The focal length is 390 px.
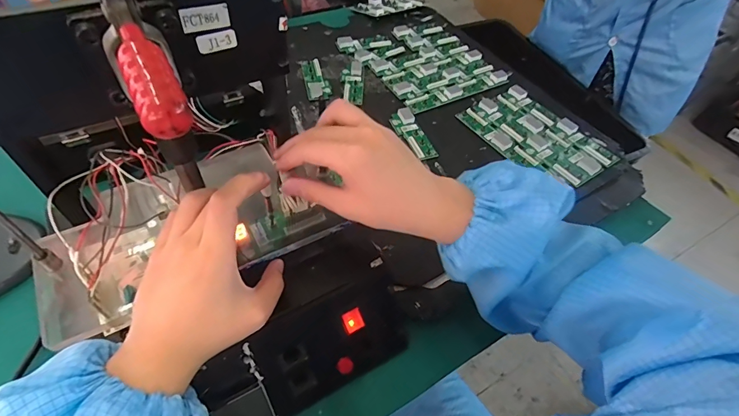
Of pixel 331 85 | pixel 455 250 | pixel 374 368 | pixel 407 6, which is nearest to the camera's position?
pixel 455 250

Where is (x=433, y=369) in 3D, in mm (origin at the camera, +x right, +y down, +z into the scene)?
(65, 165, 398)

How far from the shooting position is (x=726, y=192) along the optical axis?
1722 mm

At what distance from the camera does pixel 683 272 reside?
291mm

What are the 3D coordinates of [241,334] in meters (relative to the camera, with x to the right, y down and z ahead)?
(-0.087, 0.086, 0.265)

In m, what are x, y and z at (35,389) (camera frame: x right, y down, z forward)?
(-0.183, 0.099, 0.214)

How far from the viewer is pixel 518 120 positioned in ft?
2.00

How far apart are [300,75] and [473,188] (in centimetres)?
42.0

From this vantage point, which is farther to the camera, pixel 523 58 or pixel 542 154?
pixel 523 58

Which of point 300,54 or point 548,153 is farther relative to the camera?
point 300,54

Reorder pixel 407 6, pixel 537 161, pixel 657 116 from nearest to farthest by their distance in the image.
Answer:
1. pixel 537 161
2. pixel 407 6
3. pixel 657 116

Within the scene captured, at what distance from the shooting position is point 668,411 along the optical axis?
0.757 feet

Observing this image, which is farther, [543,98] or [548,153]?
[543,98]

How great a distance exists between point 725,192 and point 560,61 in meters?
1.29

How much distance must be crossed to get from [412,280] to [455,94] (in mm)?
349

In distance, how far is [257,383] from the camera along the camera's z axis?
12.92 inches

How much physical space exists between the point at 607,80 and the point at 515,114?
1.873ft

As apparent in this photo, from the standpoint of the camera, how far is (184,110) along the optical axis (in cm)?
16.5

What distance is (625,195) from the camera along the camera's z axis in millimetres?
530

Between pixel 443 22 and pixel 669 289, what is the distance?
672mm

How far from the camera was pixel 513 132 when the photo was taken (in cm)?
58.6

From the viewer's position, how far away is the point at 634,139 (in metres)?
0.92

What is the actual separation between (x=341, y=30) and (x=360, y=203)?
556 mm
